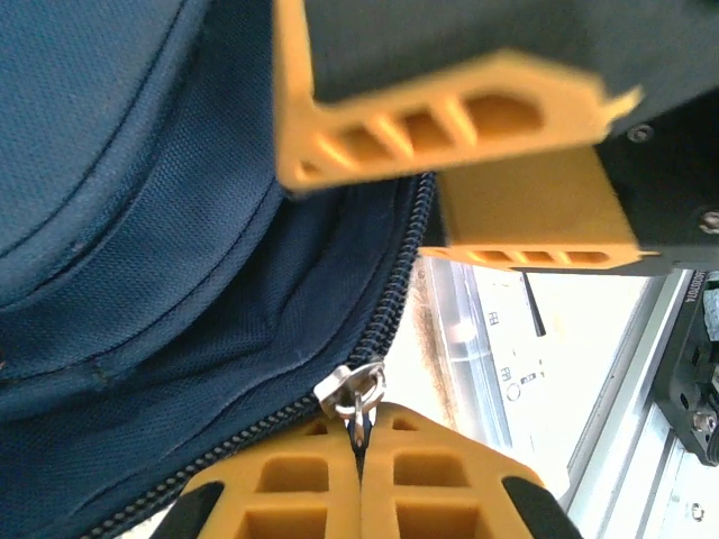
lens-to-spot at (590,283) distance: 24.5 centimetres
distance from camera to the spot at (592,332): 23.9 centimetres
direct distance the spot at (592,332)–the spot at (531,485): 20.7 centimetres
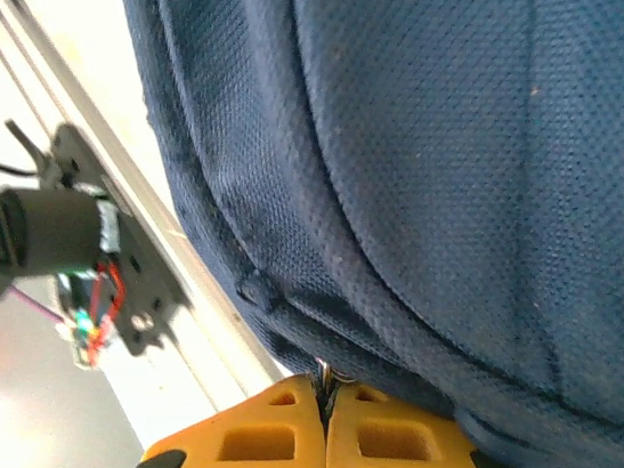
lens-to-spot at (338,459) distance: 6.0 centimetres
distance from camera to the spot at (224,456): 6.5 centimetres
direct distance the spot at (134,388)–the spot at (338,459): 32.4 centimetres
